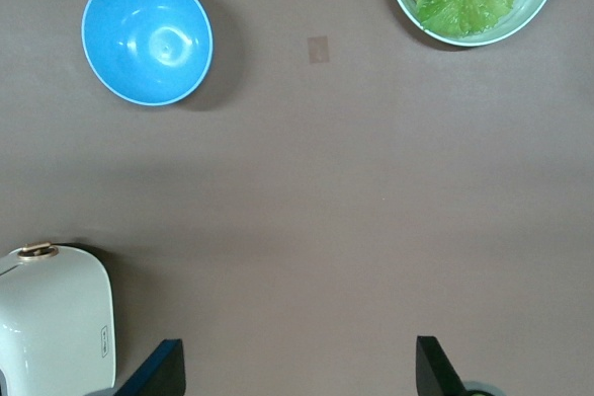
Tell me how to nudge the arm so it's aiming right at the bowl at (147,37). Use inches. Answer in a sentence. Answer: The move is 7.8 in to the left and 8.7 in up.
The white appliance: nearer than 19 in to the end effector's fingertips? Answer: yes
Along the approach axis only, how far from the fingertips to the bowl at (147,37)? Use inches. Tell me briefly. Answer: 12.1 in forward.
